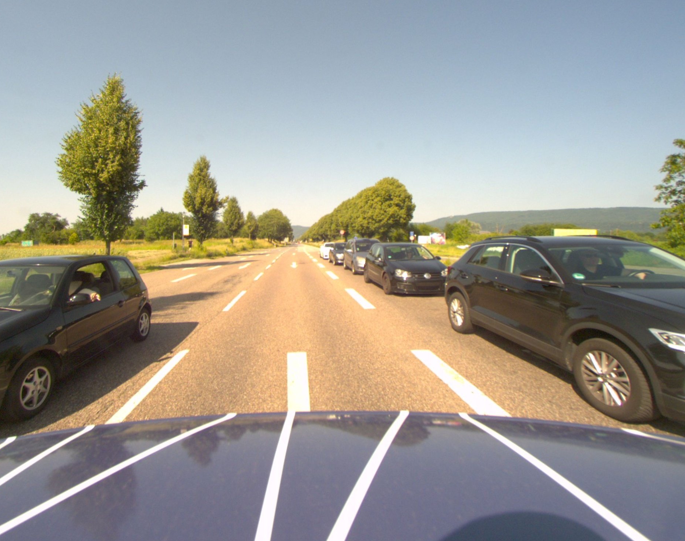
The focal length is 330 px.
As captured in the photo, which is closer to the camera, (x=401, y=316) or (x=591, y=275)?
(x=591, y=275)

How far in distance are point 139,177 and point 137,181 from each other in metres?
0.29

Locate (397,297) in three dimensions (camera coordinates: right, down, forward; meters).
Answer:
(1.36, 0.68, 9.25)

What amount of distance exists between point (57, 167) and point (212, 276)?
10.2 m

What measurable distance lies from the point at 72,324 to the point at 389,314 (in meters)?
5.91

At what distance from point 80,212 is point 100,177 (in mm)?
2623

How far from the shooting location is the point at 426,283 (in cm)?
896

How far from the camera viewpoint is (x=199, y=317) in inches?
289

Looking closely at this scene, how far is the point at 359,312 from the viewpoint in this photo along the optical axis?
7851mm

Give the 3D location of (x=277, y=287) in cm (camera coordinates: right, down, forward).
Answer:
(-239, 60, 1200)

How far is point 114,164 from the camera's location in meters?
15.8

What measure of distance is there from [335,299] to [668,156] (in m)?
33.0

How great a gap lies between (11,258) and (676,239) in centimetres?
4212

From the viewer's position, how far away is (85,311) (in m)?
3.62

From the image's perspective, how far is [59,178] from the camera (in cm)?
1617

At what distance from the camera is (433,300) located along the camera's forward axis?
9.53 meters

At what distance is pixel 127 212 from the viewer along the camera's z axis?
17252mm

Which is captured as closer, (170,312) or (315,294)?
(170,312)

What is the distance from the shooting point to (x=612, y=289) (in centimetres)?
481

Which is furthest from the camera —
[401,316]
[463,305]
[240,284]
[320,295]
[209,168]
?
[209,168]

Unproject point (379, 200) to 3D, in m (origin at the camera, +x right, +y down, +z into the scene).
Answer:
(8.00, -16.11, 78.17)

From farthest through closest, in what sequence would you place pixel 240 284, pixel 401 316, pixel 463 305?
pixel 240 284 → pixel 401 316 → pixel 463 305
